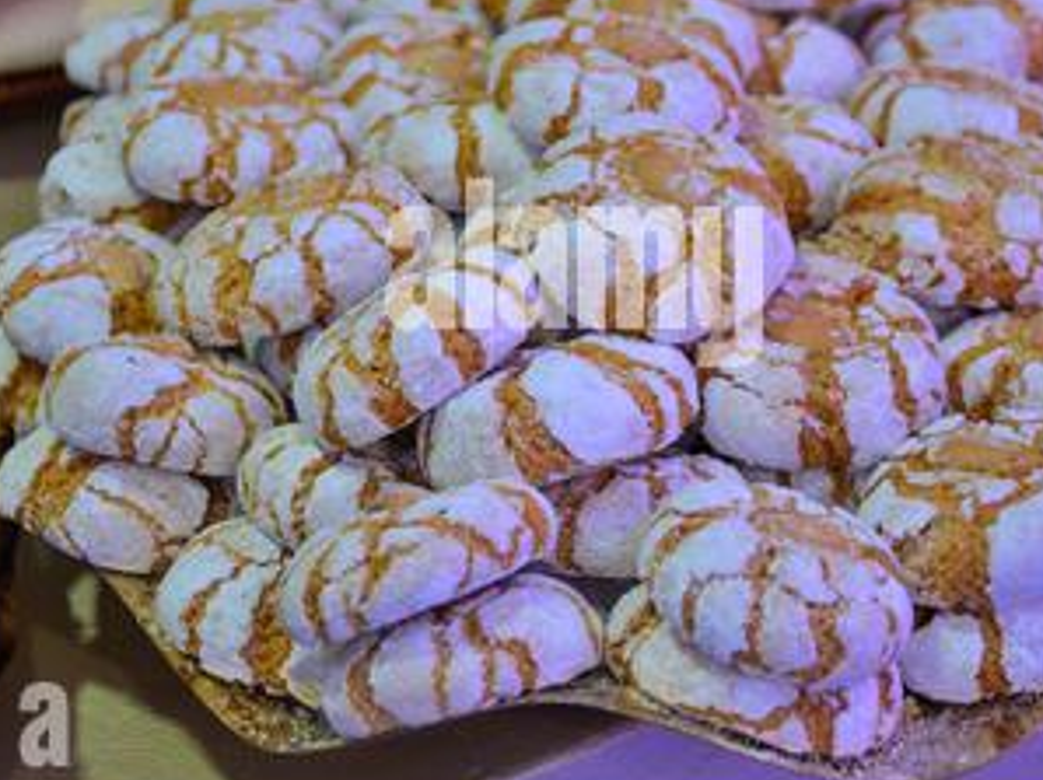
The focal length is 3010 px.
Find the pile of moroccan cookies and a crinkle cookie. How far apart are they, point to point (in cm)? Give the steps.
Pile of moroccan cookies: at (614, 295), depth ~ 57.4 cm
Crinkle cookie: at (750, 694), depth ~ 53.9 cm
Offset in the image plane ~ 7.5 cm
Depth offset = 57.4 - 53.9 = 3.5 cm
Straight-line distance = sqrt(offset in the image plane**2 + depth offset**2) = sqrt(7.5**2 + 3.5**2) = 8.3 cm
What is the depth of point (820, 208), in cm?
64.1
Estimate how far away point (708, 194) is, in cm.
59.5
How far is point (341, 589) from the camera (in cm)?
52.8
